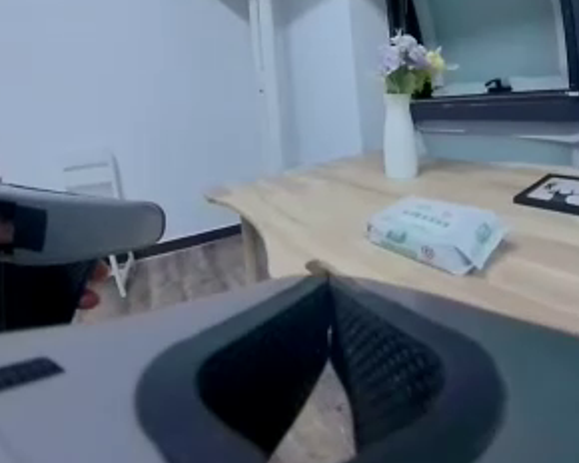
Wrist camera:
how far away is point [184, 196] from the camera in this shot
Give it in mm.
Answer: 2134 millimetres
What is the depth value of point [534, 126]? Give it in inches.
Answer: 33.7 inches
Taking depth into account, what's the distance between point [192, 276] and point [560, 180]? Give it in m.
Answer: 1.887 metres
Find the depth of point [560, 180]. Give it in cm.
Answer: 51.0 centimetres
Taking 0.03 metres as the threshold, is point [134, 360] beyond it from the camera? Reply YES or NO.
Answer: YES
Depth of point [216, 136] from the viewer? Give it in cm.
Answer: 206.7 centimetres
